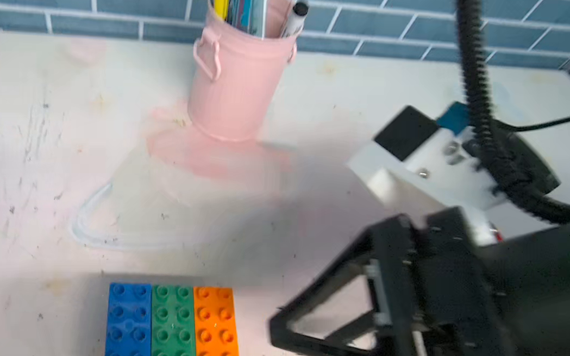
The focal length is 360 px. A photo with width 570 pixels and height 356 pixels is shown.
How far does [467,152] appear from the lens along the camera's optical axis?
8.76 inches

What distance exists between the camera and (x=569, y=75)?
2.703 feet

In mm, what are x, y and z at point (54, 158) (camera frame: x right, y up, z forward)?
(-234, 23, 336)

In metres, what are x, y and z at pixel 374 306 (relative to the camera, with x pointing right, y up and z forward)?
(0.039, -0.056, 0.179)

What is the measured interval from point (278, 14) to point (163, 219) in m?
0.229

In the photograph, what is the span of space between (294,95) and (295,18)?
16.6 centimetres

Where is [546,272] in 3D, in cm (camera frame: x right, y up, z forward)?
(9.4, -3.5, 16.5)

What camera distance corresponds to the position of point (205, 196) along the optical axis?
375 millimetres

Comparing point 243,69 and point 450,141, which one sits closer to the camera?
point 450,141

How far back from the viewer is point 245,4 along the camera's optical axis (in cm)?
35.9

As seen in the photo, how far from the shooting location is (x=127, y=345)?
0.735ft

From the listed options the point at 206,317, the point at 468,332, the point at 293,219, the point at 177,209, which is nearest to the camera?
the point at 468,332

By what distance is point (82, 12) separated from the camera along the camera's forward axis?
47.5 centimetres

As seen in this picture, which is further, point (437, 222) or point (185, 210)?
point (185, 210)

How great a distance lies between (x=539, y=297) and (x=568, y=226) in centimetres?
3.4

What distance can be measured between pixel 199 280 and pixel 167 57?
1.007ft

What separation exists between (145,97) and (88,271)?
0.225 meters

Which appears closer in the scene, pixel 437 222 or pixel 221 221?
pixel 437 222

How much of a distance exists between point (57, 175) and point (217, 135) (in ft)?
0.592

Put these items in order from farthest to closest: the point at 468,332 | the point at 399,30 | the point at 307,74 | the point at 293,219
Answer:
the point at 399,30 → the point at 307,74 → the point at 293,219 → the point at 468,332

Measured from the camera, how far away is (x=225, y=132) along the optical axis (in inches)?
16.66

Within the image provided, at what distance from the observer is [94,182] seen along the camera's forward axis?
1.103ft

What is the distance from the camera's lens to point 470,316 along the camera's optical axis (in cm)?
15.5
